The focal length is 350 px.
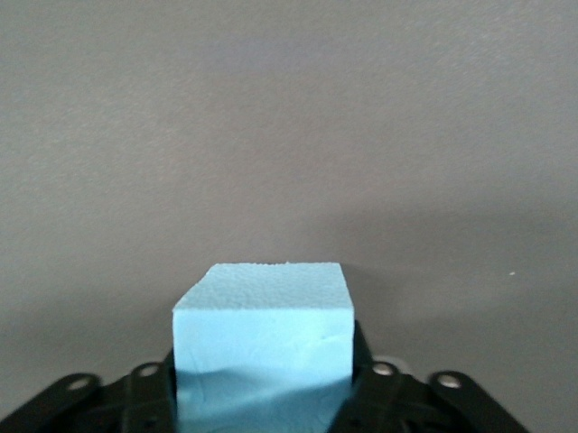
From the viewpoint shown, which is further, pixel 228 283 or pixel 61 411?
pixel 228 283

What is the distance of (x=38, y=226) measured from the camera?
0.530 feet

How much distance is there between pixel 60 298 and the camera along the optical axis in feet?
0.545

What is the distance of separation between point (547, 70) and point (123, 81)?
18.8cm

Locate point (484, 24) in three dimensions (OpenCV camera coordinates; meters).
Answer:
(0.084, -0.084, 0.151)

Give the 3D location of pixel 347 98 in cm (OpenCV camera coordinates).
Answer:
(2.5, -5.3, 15.4)

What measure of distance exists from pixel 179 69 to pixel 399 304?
0.480 feet

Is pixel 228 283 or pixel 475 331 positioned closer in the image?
pixel 228 283

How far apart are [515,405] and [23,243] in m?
0.248

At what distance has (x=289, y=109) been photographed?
0.155 metres

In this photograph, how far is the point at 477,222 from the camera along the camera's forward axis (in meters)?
0.160

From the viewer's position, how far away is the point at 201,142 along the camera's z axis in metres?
0.157

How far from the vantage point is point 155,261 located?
0.163 m

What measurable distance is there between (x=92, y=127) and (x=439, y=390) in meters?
0.170

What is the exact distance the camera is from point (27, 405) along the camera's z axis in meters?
0.099

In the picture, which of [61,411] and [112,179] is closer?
[61,411]

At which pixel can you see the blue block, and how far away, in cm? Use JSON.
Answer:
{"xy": [262, 329], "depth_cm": 11.3}

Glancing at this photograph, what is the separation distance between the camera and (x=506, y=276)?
0.532ft
